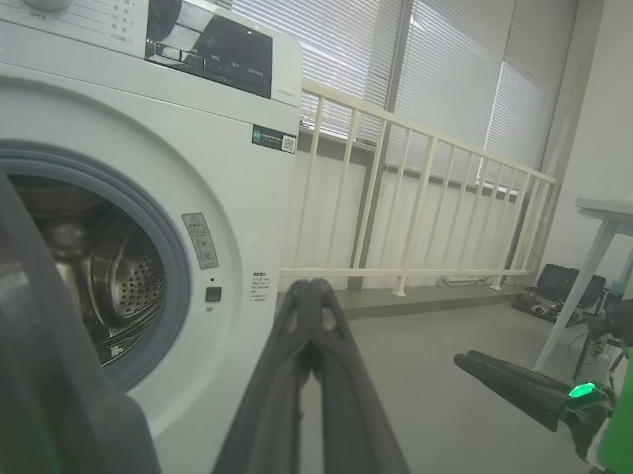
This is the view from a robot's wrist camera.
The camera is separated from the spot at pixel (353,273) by 1.49 m.
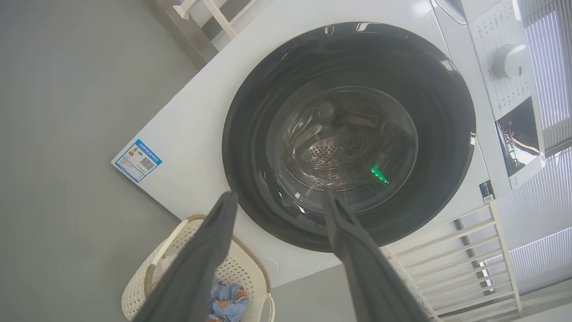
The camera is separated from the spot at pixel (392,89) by 0.36 m.
